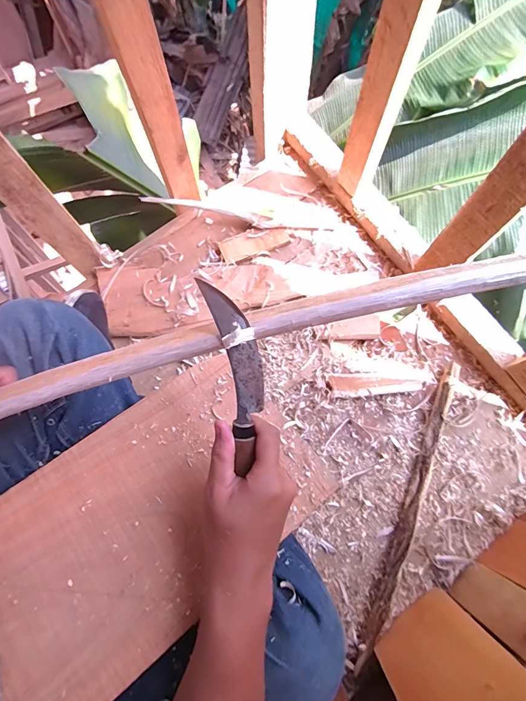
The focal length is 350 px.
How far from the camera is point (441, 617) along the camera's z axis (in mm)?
399

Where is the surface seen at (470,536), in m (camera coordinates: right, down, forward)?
(0.289, 0.259, 0.490)

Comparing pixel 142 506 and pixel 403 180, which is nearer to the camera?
pixel 142 506

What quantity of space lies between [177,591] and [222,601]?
0.089 meters

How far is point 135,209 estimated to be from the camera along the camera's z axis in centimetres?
101.2

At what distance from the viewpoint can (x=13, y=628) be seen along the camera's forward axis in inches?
11.86

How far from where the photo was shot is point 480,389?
1.807 ft

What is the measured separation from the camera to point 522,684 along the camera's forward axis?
291 mm

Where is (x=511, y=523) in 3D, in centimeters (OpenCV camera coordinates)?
(34.1, 23.9, 48.4)

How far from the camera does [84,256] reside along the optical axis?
585 millimetres

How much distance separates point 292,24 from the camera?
1.161 meters

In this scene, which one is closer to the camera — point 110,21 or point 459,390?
point 110,21

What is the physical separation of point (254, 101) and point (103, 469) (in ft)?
1.952

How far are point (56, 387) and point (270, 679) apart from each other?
0.971 feet

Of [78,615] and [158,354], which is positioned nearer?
[158,354]

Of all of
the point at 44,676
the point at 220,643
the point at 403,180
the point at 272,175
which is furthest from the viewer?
the point at 403,180

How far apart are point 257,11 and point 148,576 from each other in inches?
26.57

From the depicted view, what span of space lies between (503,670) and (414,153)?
4.512ft

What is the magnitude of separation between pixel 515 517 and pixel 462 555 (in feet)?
0.302

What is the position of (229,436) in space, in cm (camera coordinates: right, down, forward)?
(-2.6, 6.6, 27.1)

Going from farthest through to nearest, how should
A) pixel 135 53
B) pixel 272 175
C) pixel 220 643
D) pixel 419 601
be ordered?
pixel 272 175 → pixel 419 601 → pixel 135 53 → pixel 220 643

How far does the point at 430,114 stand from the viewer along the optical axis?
1099mm

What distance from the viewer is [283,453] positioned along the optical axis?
0.366m
